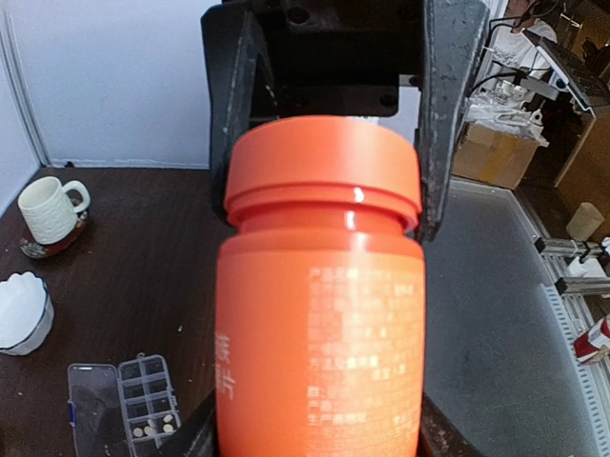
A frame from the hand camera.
> what depth is point (384, 400) at
[cm]
5.5 centimeters
> 60 centimeters: is point (164, 433) farther than that from the camera?
no
> Are the camera and point (557, 298) separated by more than 35 centimeters?
yes
> how much further is point (191, 96) than point (146, 323) from the cam
[cm]
19.0 centimeters
> Estimate the camera's range to point (464, 270). [cm]
53.1 centimeters
> Distance of point (146, 323) relative to point (164, 433) in cm?
16.0 centimeters
> How far is it from point (557, 298) over to point (384, 400) in cm?
66.2 centimeters
> For this image, determine the depth of point (542, 325). [cm]
46.2 centimeters
